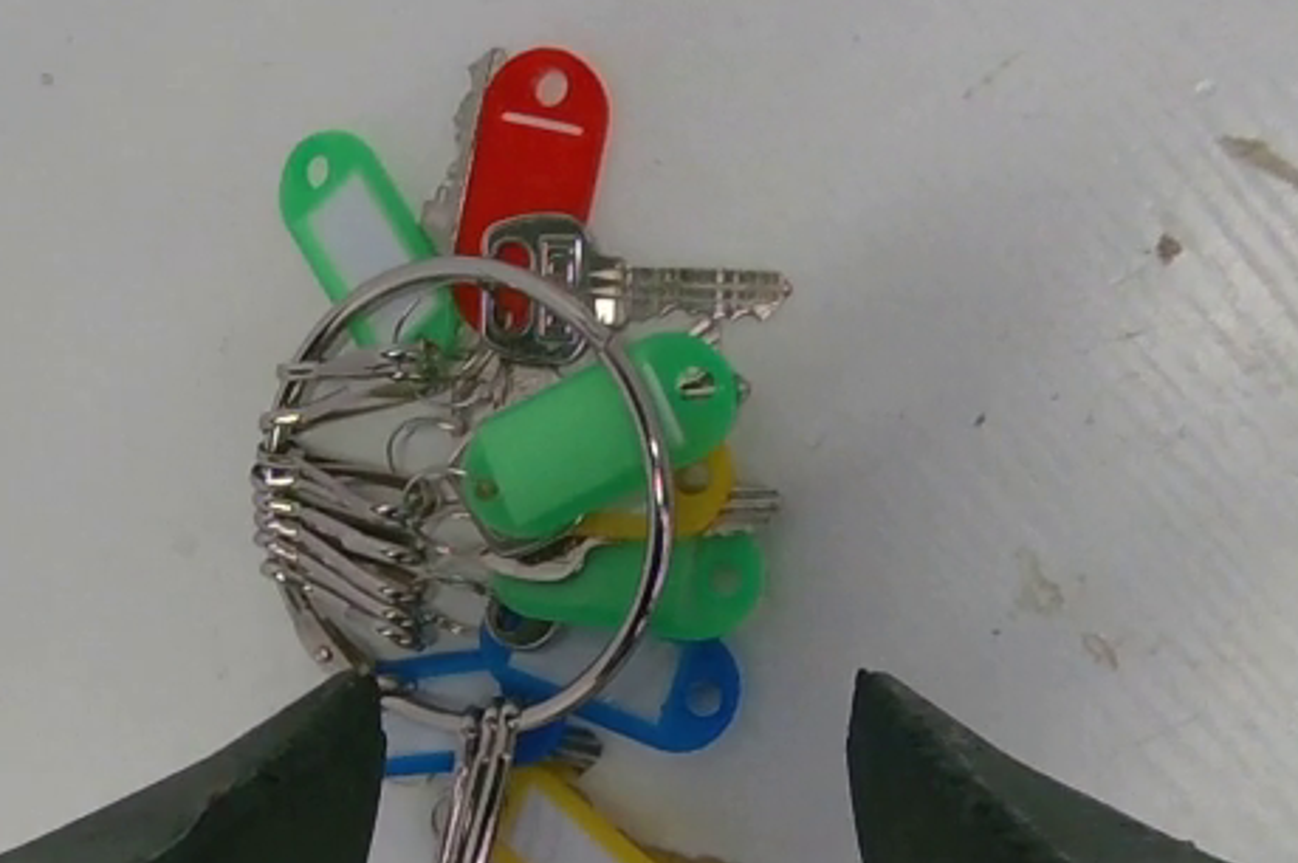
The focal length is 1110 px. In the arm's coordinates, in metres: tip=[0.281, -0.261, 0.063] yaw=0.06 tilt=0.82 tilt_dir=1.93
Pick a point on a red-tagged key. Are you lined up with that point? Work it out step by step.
Red-tagged key: pixel (540, 136)
Where the gripper would land if lowered straight down: (691, 643)
Offset right in the picture: about -0.027 m
Offset up in the picture: about 0.085 m
Picture right, in the arm's axes = (cos(yaw), sin(yaw)) = (cos(0.06), sin(0.06)) = (0.998, 0.060)
Picture up, in the arm's axes = (-sin(yaw), cos(yaw)) = (-0.060, 0.998)
Move = offset right * picture right + offset up * picture up = -0.027 * (0.998, 0.060) + 0.085 * (-0.060, 0.998) = (-0.032, 0.083) m
Goal = tip + move = (0.281, -0.261) + (-0.032, 0.083) = (0.249, -0.178) m
Distance to move = sqrt((-0.032)^2 + 0.083^2) = 0.089 m
Lined up (within 0.02 m)? 0.089 >= 0.02, so no
